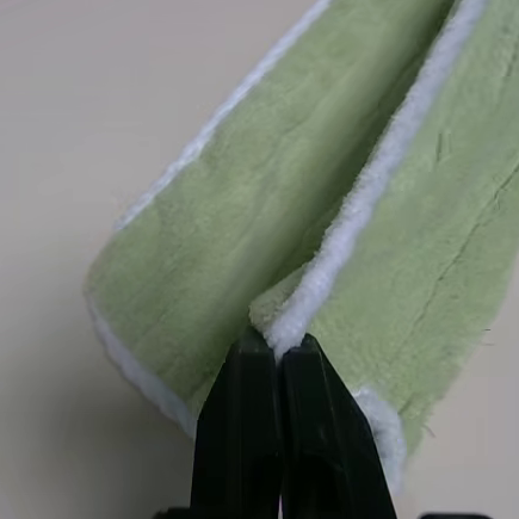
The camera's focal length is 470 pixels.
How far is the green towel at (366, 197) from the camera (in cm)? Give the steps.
Real span ≈ 13.5 cm
Edge pixels: (216, 112), (507, 278)
Span in the image = √((507 - 216)² + (278 - 112)²) = 335 px
Distance from the camera = focal length × real span / span in the image = 470 × 13.5 / 335 = 18.9 cm
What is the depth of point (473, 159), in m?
0.18
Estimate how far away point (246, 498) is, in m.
0.07
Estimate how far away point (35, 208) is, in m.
0.20
